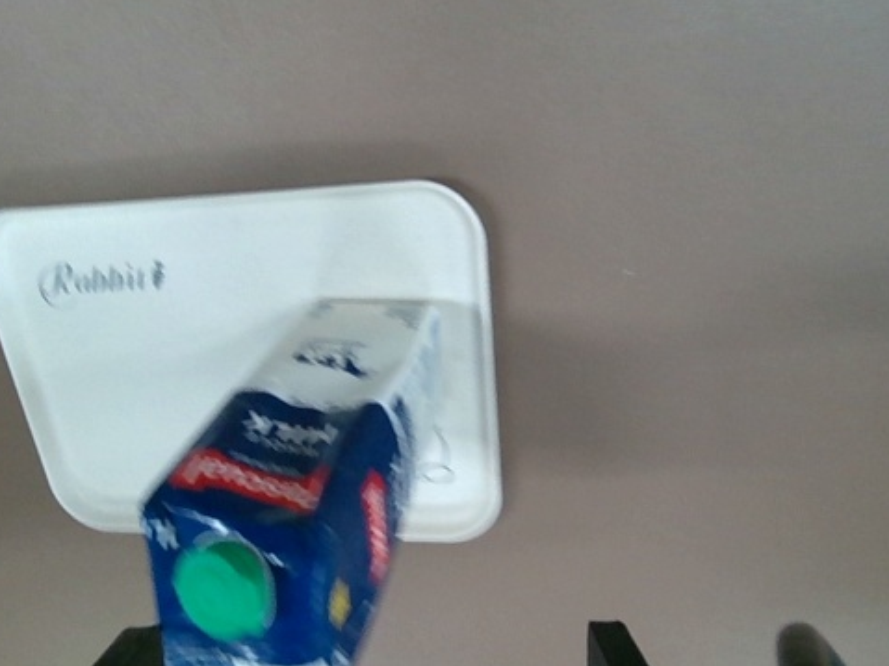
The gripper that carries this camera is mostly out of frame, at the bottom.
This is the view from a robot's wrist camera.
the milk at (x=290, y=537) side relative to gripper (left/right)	Left.
